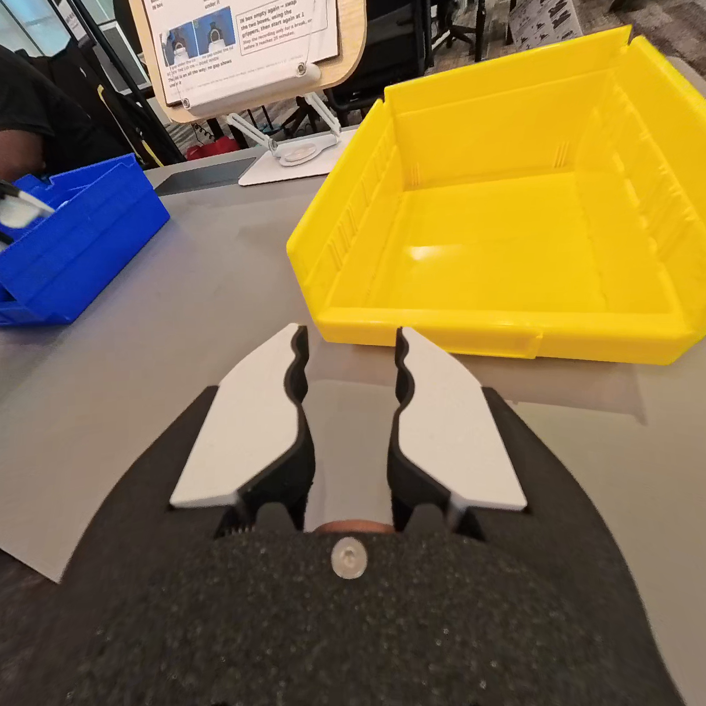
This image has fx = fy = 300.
| depth to the grey table located at 191,286 | 38 cm |
| depth to the empty yellow bin located at 496,248 | 28 cm |
| depth to pixel 38,482 | 25 cm |
| depth to pixel 673,612 | 12 cm |
| depth to pixel 676,513 | 14 cm |
| depth to pixel 581,123 | 29 cm |
| camera range to pixel 688,446 | 16 cm |
| pixel 25,439 z-depth | 29 cm |
